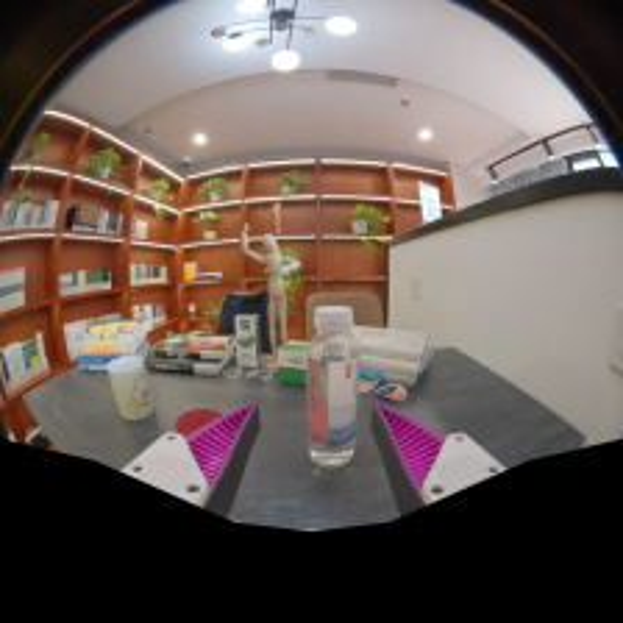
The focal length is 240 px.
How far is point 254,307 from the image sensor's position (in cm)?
121.3

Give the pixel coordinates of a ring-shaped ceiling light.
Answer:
[282, 34]

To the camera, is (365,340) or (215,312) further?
(215,312)

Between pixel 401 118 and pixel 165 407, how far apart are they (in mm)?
2558

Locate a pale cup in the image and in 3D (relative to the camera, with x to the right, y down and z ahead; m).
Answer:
[132,385], at (-0.296, 0.123, 0.299)

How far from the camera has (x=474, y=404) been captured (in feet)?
1.160

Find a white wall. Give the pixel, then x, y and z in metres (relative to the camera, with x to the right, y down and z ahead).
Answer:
[515, 265], at (0.452, -0.099, 0.388)

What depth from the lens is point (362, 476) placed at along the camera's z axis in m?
0.234

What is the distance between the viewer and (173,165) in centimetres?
207.4

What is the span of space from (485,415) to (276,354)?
49.1 cm

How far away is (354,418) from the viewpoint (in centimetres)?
25.8

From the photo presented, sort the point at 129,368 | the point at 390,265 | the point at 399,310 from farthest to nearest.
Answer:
the point at 390,265, the point at 399,310, the point at 129,368

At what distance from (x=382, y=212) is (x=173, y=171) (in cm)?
244.0

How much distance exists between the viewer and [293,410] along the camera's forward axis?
401mm

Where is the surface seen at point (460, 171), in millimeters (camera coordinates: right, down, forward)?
(1826, -1725, 2207)

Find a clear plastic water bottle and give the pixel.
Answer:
(332, 387)

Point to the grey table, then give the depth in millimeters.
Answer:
(502, 404), 326 millimeters

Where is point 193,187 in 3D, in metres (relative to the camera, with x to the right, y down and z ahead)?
(-1.482, -1.515, 2.460)

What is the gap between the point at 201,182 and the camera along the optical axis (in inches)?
96.43

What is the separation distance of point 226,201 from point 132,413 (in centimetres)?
252.5

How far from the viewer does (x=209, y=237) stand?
242.8 centimetres

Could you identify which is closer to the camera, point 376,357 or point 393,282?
point 376,357
